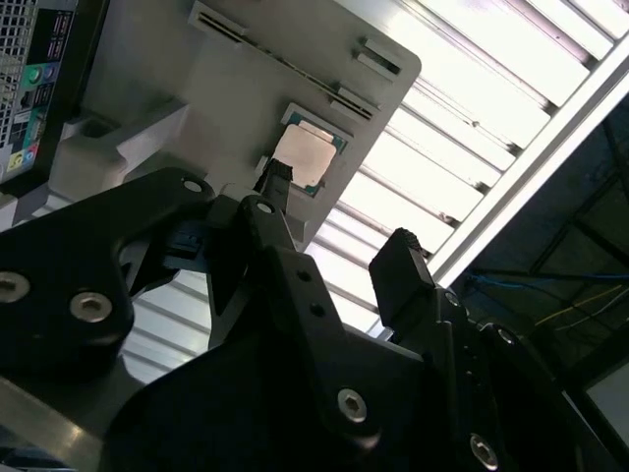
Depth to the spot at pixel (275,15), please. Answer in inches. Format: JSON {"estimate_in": 10.8}
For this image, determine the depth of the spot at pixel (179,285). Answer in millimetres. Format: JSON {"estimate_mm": 394}
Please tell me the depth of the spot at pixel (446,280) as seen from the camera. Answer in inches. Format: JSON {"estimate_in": 15.1}
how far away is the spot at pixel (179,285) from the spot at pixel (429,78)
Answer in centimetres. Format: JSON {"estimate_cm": 30.0}
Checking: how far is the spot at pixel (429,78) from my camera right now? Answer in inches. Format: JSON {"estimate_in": 11.8}
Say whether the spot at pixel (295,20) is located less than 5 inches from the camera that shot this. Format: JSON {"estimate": false}
